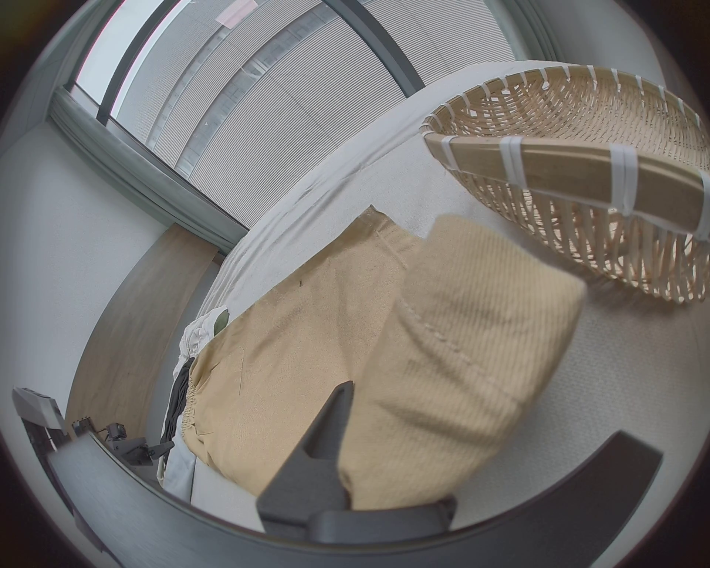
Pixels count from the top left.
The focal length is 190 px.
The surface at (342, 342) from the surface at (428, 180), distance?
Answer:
about 0.209 meters
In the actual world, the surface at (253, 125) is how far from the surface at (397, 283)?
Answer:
about 1.281 meters
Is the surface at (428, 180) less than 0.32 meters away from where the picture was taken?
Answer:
yes
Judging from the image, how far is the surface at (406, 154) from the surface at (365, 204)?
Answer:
about 0.129 meters
